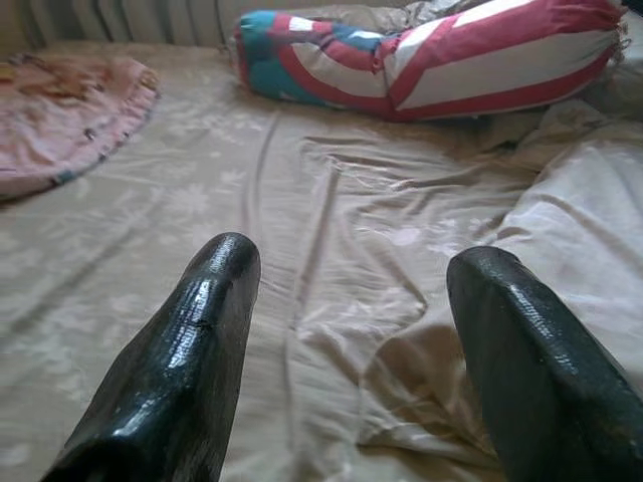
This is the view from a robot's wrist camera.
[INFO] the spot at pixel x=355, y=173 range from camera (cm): 79
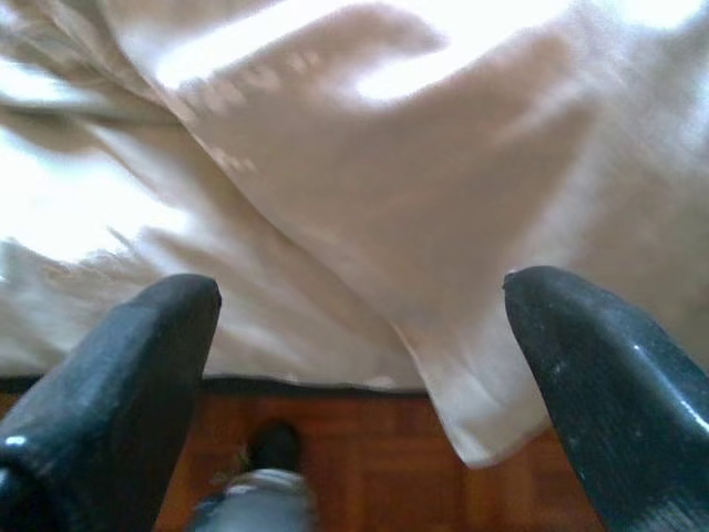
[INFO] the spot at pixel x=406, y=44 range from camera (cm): 14
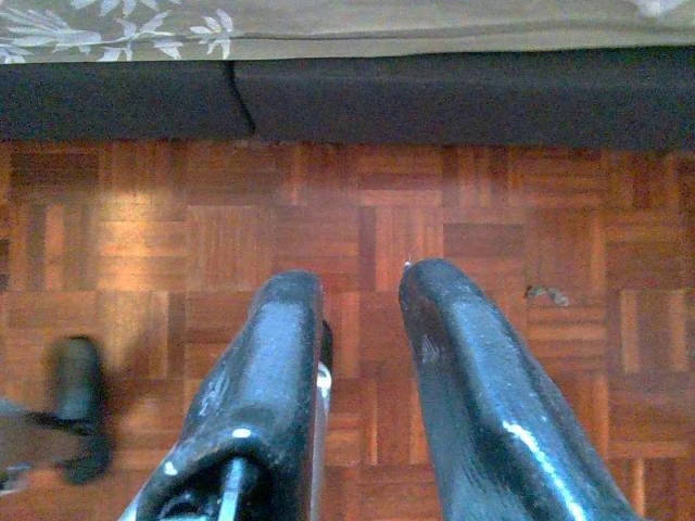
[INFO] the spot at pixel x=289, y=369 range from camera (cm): 6
